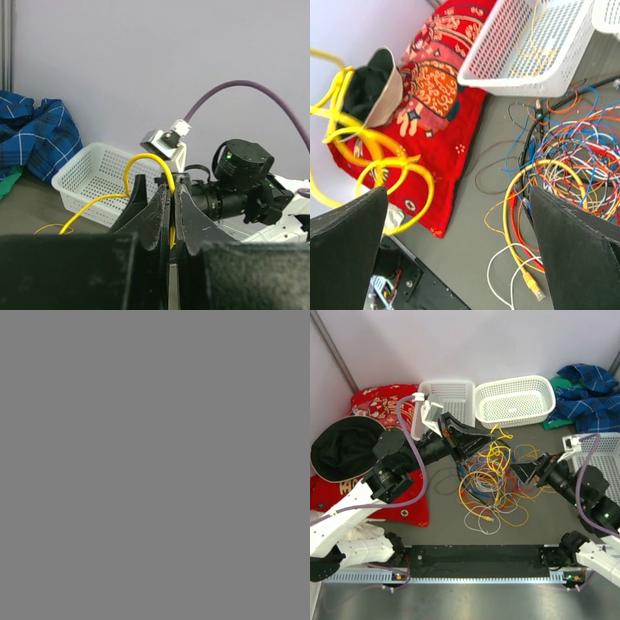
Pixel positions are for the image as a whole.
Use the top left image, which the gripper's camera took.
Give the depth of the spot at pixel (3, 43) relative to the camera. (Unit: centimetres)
77.2 centimetres

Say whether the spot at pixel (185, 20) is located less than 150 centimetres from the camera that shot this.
yes

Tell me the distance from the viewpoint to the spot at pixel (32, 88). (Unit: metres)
0.850 metres

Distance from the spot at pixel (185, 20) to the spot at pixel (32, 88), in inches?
20.7 inches

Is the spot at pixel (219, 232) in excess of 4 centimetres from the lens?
yes

